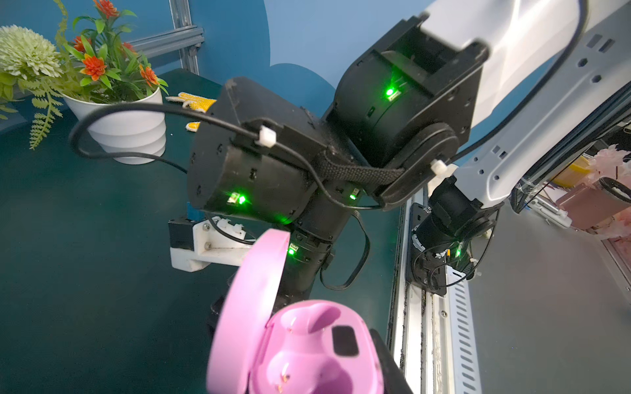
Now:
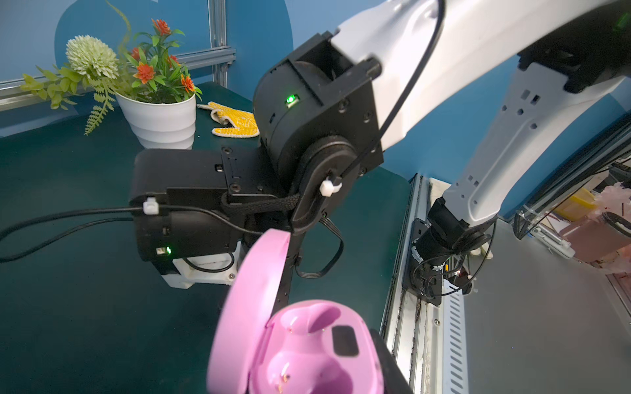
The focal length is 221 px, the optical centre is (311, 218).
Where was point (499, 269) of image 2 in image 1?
[501, 247]
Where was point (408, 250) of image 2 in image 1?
[409, 239]
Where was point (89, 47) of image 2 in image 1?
[18, 40]
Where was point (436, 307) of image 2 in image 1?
[441, 298]
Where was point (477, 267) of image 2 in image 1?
[481, 250]
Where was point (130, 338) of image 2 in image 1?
[116, 379]
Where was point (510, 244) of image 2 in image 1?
[509, 219]
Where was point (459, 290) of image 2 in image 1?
[464, 276]
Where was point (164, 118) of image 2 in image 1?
[127, 119]
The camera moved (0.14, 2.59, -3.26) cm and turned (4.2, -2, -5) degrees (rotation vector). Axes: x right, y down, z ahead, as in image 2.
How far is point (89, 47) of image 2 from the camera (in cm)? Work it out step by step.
Match in image 1: (18, 40)
Lens distortion: small, but non-square pixels can throw off triangulation
Depth by eye ≈ 33.3 cm
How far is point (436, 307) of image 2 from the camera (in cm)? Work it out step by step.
Match in image 1: (441, 298)
Lens distortion: small, but non-square pixels can throw off triangulation
Depth by eye ≈ 39.8 cm
